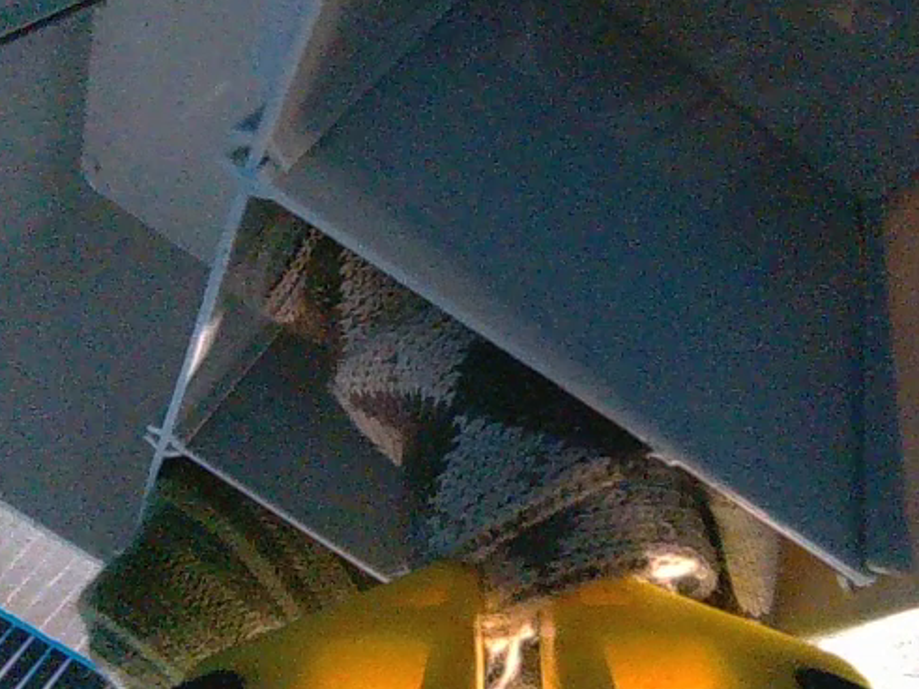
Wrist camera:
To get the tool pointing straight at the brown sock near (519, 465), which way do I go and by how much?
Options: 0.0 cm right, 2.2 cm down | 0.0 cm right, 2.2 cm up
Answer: 0.0 cm right, 2.2 cm up
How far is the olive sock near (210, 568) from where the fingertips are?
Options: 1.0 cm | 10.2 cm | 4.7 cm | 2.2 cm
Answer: 4.7 cm
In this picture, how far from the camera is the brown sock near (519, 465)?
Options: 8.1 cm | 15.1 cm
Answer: 8.1 cm
